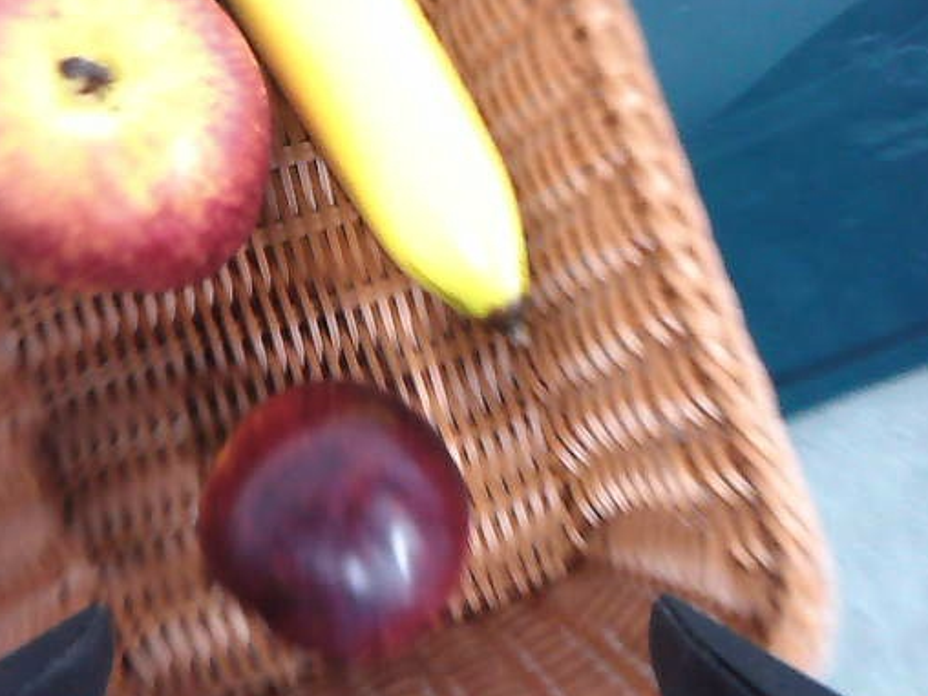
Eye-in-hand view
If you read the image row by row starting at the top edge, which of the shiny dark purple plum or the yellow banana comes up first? The yellow banana.
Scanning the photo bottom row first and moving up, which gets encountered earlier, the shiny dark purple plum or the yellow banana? The shiny dark purple plum.
